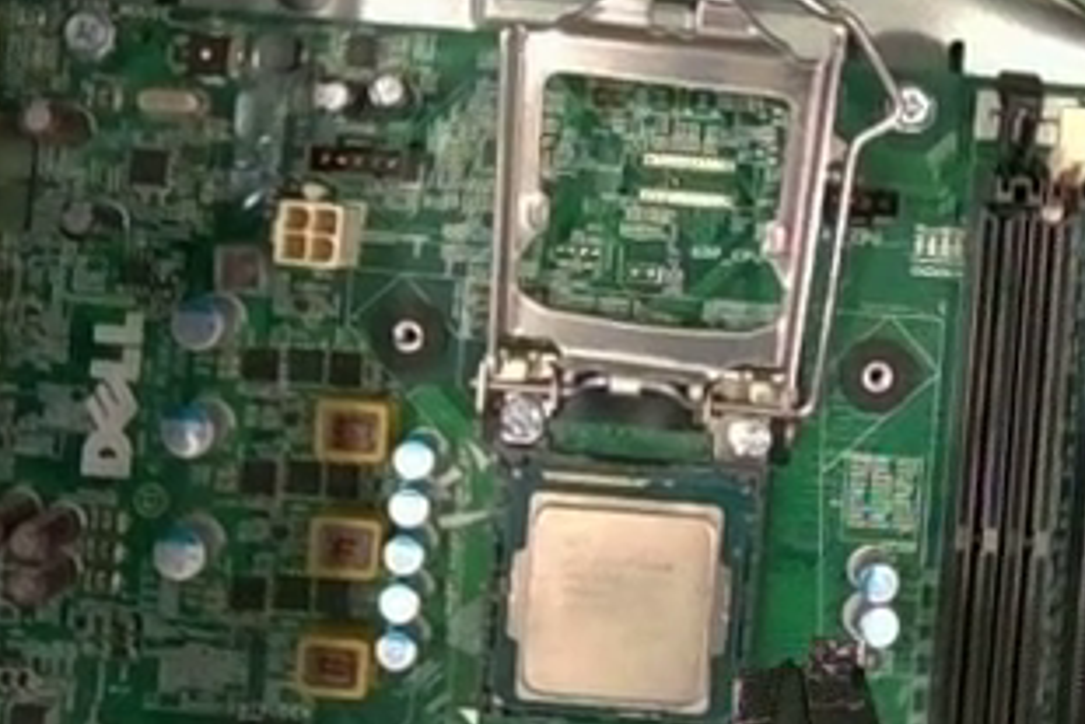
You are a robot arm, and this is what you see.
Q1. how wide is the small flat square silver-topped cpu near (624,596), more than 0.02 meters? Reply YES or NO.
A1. YES.

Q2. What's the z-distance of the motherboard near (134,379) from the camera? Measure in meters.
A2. 0.222 meters.

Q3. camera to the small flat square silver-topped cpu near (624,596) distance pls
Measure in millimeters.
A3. Estimated at 217 millimeters.

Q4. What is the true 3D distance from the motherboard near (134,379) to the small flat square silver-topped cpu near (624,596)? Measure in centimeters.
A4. Around 8.6 centimeters, point to point.

